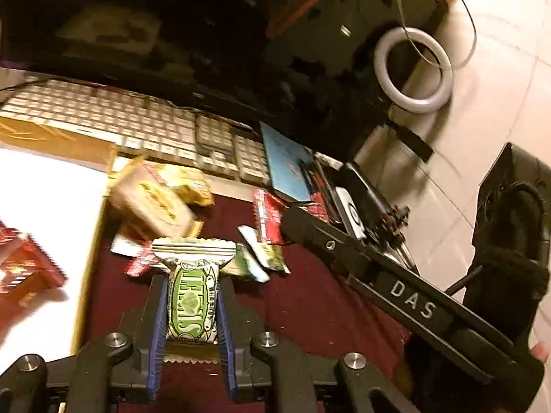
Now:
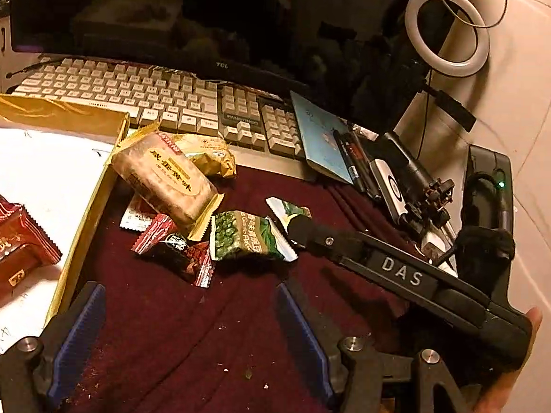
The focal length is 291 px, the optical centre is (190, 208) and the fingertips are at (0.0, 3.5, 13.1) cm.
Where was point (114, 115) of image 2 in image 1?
[101, 144]
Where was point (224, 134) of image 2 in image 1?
[201, 165]
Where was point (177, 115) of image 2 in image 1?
[157, 144]
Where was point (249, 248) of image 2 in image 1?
[228, 271]
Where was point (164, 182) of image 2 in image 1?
[153, 213]
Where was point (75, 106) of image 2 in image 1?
[64, 132]
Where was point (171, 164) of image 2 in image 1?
[158, 196]
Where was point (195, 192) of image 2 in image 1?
[179, 221]
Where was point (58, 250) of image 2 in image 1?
[62, 274]
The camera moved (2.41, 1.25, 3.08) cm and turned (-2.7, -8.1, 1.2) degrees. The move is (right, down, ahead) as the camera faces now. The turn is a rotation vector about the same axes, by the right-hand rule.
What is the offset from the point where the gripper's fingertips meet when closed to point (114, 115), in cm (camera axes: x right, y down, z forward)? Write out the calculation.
Match in image 1: (101, 144)
Lens distortion: small
Corrected for the turn = (101, 144) rotated by (2.7, 8.1, -1.2) degrees = (142, 133)
Disparity in x = 142 - 114 = 28 px
Pixels from centre = 142 - 190 = -48 px
Depth = (focal length × move right - pixels from centre × move ahead) / disparity = (291 × 2.41 - (-48) × 3.08) / 28 = (701.31 - (-147.84)) / 28 = 849.15 / 28 = 30.3 cm
Right of the camera ≈ -8.5 cm
Down from the camera ≈ -10.3 cm
From the fingertips = (right, down, depth) - fingertips = (-8.5, -10.3, 30.3) - (0.0, 3.5, 13.1) = (-8.5, -13.8, 17.2) cm
Between the fingers? no
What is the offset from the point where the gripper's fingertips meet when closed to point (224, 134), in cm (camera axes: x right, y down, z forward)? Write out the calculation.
Match in image 1: (201, 165)
Lens distortion: too large to triangulate
Depth by eye ≈ 35.8 cm
Right of the camera ≈ 4.3 cm
Down from the camera ≈ -9.3 cm
From the fingertips = (right, down, depth) - fingertips = (4.3, -9.3, 35.8) - (0.0, 3.5, 13.1) = (4.3, -12.8, 22.7) cm
Between the fingers? no
